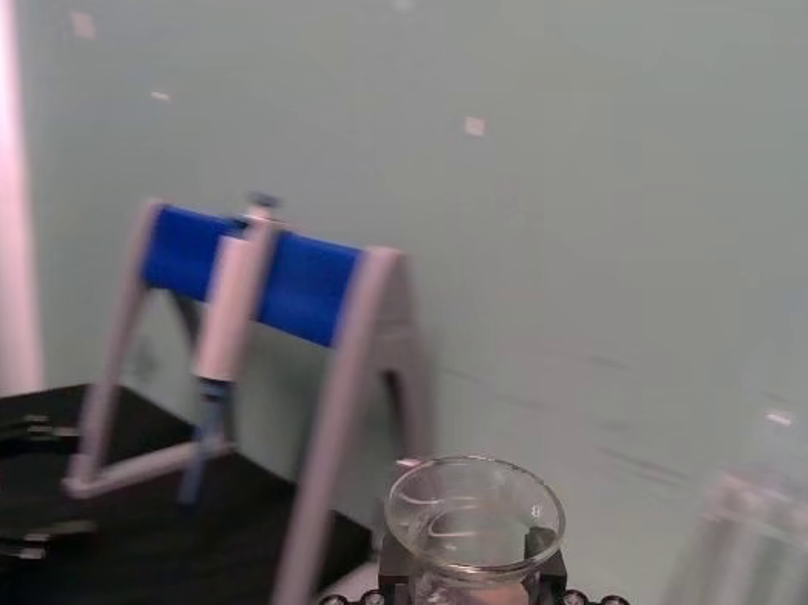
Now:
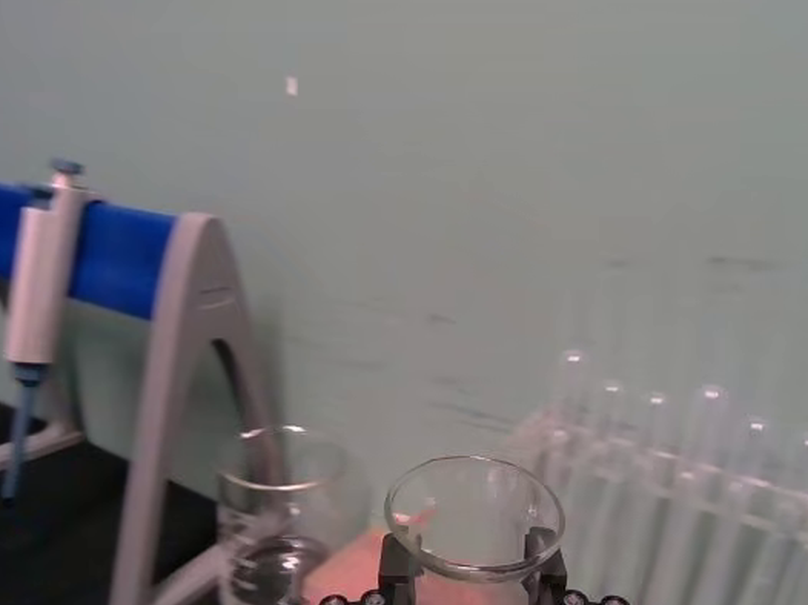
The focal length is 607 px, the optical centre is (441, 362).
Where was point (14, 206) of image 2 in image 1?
[213, 234]
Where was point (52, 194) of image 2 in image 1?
[248, 224]
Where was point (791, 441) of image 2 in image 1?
out of view
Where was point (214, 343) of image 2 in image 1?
[385, 374]
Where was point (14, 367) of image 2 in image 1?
[200, 383]
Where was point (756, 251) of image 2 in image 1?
out of view
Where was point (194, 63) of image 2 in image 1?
[379, 103]
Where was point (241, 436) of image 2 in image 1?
[401, 466]
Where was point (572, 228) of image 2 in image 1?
[777, 276]
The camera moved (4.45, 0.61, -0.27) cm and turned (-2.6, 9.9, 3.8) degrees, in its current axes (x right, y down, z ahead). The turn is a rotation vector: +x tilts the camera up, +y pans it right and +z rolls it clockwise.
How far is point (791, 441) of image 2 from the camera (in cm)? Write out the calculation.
In image 1: out of view, so can't triangulate
Depth by eye ~ 32.4 cm
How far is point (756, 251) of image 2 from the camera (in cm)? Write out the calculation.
In image 1: out of view, so can't triangulate
Depth by eye ~ 31.2 cm
